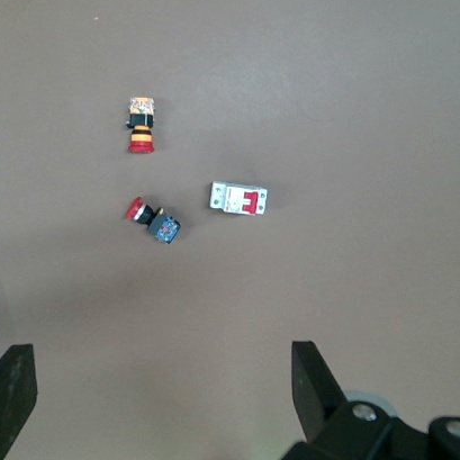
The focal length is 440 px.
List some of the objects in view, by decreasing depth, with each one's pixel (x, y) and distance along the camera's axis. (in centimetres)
- small toy figure: [162, 226], 63.4 cm
- small toy figure: [141, 120], 61.9 cm
- small toy figure: [240, 199], 59.8 cm

